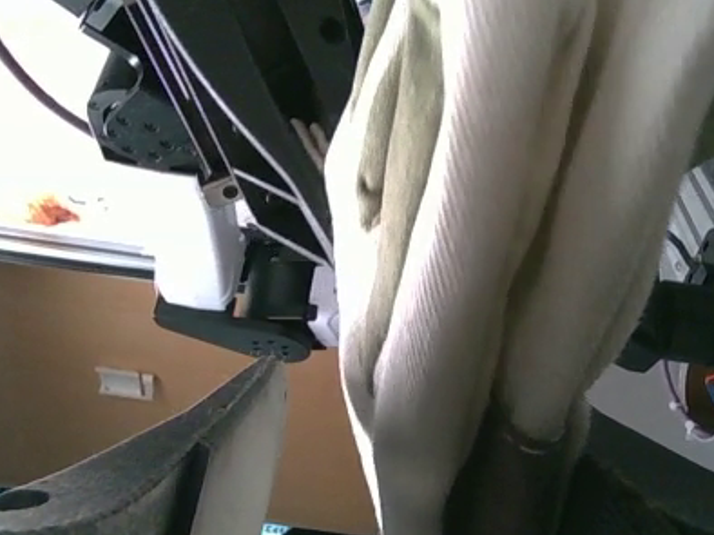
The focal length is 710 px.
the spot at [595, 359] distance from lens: 80 millimeters.
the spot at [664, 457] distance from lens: 88 millimeters.
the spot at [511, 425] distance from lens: 85 millimeters.
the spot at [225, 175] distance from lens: 273 millimeters.
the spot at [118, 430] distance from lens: 1382 millimeters.
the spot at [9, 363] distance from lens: 1297 millimeters.
